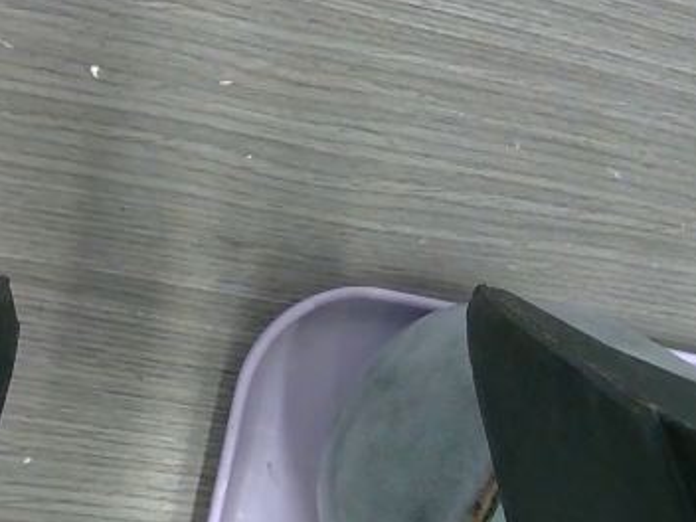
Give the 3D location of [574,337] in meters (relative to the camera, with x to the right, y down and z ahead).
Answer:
(0.033, 0.011, 0.120)

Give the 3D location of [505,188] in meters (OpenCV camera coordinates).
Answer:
(0.047, -0.022, 0.244)

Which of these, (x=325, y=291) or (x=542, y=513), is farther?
(x=325, y=291)

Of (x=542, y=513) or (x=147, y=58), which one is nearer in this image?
(x=542, y=513)

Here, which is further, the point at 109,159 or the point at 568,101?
the point at 568,101

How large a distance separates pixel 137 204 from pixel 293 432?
78mm

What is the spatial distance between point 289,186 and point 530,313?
108 millimetres

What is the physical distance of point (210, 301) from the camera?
0.217 m

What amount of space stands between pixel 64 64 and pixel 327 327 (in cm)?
10.3

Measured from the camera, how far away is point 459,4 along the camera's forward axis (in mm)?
237

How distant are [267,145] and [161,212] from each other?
0.036 metres

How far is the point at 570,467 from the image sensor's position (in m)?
0.109

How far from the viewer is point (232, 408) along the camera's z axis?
208 millimetres

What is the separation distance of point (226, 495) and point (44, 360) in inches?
2.44

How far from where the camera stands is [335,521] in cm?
18.4

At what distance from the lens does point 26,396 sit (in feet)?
0.665

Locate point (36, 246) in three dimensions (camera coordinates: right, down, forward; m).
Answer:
(-0.084, -0.004, 0.201)

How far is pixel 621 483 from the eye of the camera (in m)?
0.095

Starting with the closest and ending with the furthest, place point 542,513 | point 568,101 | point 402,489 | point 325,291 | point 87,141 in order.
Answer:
point 542,513, point 402,489, point 87,141, point 325,291, point 568,101

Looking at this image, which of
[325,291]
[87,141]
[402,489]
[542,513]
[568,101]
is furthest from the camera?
[568,101]

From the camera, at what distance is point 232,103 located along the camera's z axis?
0.217m

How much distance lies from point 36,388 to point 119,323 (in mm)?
28

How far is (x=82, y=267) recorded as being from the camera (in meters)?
0.206
